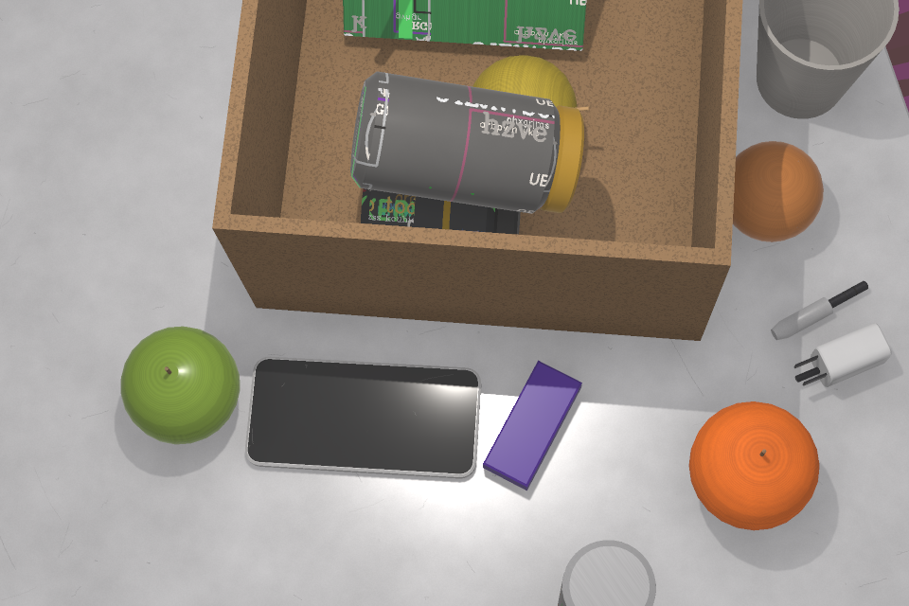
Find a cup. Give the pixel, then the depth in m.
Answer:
(817, 44), 1.179 m

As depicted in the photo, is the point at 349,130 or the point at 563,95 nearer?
the point at 563,95

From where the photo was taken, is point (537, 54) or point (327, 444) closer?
point (327, 444)

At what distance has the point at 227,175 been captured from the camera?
99.1cm

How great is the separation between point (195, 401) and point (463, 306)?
0.182 m

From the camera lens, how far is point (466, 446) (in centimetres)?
110.6

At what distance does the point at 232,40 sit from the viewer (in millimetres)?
1201

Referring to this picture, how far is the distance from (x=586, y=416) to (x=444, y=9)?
0.292 m

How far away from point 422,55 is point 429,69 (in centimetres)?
1.2

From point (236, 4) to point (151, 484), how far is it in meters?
0.349

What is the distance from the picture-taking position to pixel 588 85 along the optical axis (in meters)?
1.178

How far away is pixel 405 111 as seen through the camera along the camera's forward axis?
1.004 m

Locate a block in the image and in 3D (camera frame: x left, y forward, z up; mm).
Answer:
[532, 425], at (-51, 1099, -80)

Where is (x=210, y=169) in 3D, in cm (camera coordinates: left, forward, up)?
(17.0, 117.5, 9.3)

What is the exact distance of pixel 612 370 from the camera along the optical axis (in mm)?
1124

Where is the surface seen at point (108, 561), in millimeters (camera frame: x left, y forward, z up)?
(226, 1102, -169)

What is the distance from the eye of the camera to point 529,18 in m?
1.149

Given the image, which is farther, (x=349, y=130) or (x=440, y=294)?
(x=349, y=130)

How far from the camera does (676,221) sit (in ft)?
3.768
